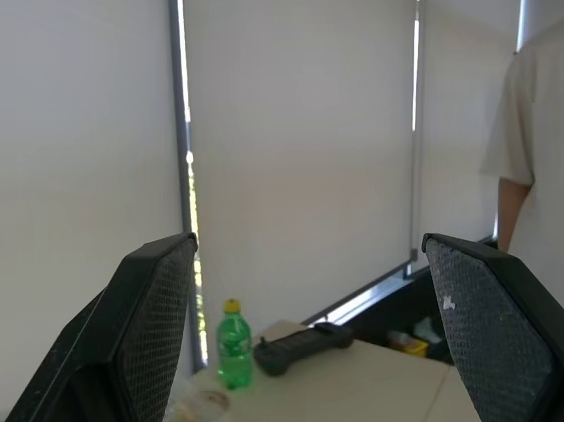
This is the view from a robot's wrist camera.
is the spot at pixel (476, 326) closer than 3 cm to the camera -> no
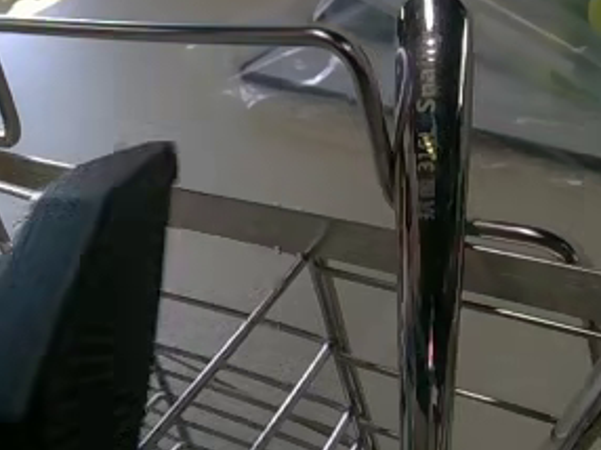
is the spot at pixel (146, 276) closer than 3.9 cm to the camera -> no
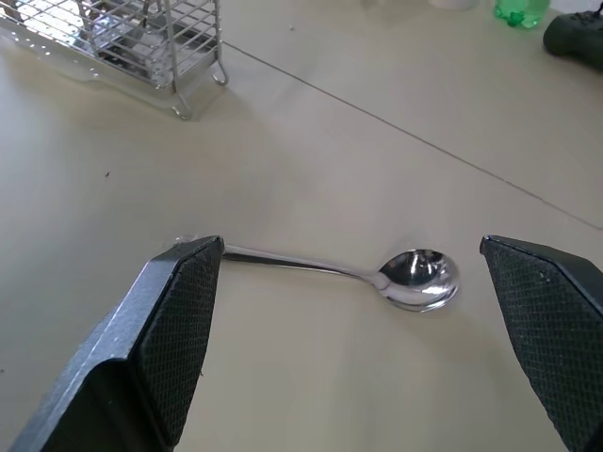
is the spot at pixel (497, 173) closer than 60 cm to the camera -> yes
